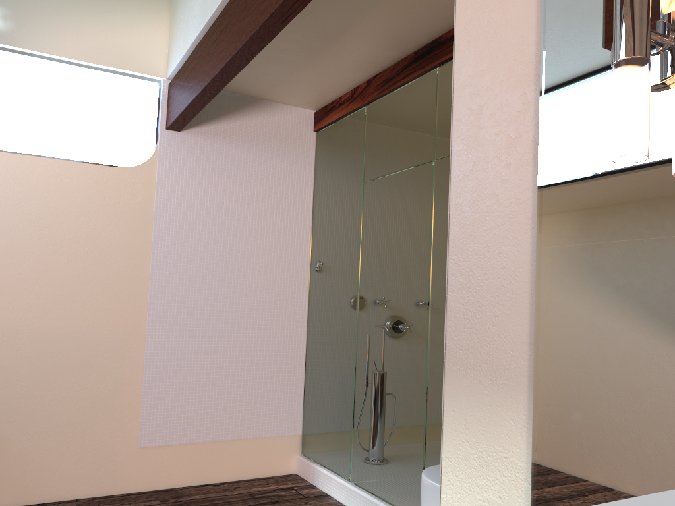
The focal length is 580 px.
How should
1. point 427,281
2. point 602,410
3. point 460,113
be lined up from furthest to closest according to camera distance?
point 427,281, point 460,113, point 602,410

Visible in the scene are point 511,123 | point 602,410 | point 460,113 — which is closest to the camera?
point 602,410

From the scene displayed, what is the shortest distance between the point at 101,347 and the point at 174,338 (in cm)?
42

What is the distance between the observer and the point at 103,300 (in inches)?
134

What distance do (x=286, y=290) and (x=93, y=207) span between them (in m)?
1.31

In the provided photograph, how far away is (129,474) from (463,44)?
3.22 m

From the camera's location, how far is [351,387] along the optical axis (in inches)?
136

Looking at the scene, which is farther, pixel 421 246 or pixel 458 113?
pixel 421 246

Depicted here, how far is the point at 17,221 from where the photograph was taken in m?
3.21

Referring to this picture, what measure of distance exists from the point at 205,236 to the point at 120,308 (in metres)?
0.67

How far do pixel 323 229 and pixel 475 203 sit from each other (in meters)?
2.87

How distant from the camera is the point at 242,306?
12.5ft

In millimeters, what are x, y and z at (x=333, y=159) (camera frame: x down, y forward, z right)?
(-771, 3862, -28)

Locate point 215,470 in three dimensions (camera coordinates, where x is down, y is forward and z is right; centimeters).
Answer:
(124, 373, -78)

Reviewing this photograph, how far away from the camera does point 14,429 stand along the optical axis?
318cm

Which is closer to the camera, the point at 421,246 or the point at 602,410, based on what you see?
the point at 602,410

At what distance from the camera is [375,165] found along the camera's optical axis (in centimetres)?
339

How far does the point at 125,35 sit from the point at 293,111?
1.15m

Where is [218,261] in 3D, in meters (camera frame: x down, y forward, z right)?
(-0.09, 3.74, -0.76)

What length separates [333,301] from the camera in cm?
370

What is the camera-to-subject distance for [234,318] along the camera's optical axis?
3.78m

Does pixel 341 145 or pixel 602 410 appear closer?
pixel 602 410

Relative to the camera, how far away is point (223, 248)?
3757mm
